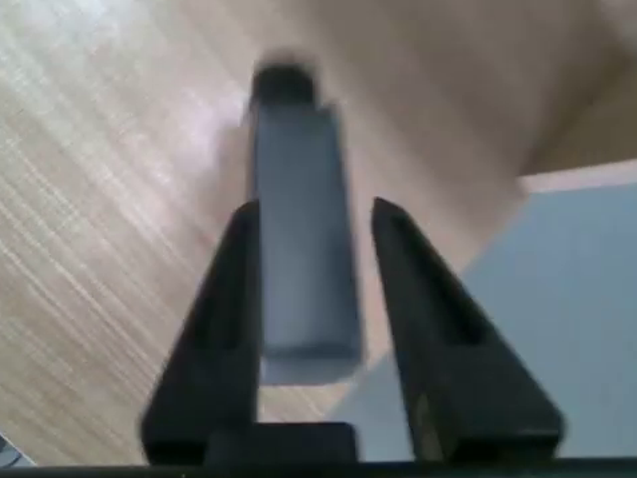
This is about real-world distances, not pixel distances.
line length point (x=79, y=170) to point (x=90, y=287) = 2.5 inches
depth separation point (x=90, y=287) to point (x=566, y=140) = 4.1 inches
point (x=397, y=94) distance from viewpoint = 11.4 inches
point (x=79, y=170) distance from viewpoint = 8.6 inches
